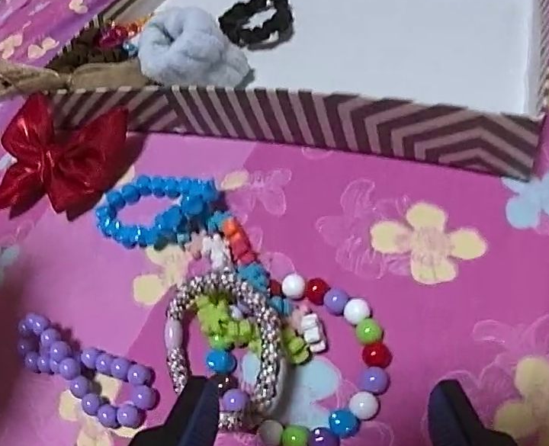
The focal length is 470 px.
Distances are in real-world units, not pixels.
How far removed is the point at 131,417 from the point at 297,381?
6.8 centimetres

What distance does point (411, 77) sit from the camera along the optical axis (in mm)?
245

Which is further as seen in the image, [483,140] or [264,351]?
[483,140]

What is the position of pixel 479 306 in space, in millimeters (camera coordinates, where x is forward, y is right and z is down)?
(160, 76, 30)

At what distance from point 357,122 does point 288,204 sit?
0.05m

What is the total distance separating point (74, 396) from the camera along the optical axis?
0.17m

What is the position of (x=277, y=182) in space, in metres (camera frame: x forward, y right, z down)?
(0.224, 0.001, -0.019)

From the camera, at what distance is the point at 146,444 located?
0.254 ft

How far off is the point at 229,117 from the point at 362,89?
75 mm

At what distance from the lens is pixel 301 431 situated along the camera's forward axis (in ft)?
0.48

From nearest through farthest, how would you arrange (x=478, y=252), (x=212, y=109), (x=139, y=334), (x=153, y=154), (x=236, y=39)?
(x=478, y=252) → (x=139, y=334) → (x=212, y=109) → (x=153, y=154) → (x=236, y=39)

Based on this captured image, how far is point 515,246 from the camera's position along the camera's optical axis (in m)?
0.17

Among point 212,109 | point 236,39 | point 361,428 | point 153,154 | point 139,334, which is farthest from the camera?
point 236,39

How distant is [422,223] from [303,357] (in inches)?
2.96

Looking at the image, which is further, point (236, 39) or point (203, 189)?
point (236, 39)

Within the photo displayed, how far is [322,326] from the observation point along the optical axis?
0.17 m

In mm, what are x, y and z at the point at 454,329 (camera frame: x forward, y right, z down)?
(157, 65, 38)

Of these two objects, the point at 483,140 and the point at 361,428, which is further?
the point at 483,140

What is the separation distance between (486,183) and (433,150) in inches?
1.10

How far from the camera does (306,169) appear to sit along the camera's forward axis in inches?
8.82

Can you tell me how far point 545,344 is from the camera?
142mm

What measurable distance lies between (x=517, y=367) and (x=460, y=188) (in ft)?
0.28

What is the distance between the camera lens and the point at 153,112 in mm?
257
